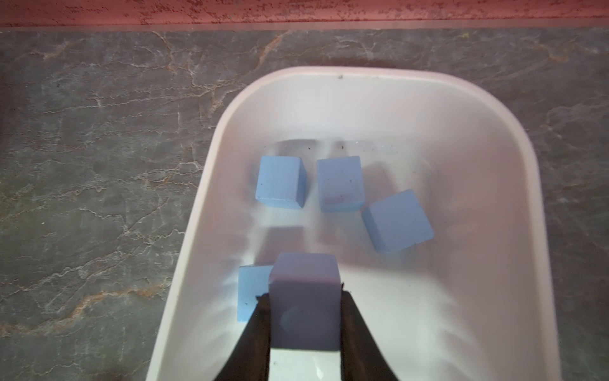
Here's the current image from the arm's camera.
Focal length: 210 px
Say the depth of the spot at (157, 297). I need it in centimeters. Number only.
17.2
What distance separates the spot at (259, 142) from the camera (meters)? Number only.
0.156
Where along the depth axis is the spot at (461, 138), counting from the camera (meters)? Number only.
0.126
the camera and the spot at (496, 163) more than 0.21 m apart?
No.
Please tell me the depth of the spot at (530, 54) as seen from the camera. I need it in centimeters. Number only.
18.1
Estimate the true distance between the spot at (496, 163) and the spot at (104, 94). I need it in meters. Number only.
0.352
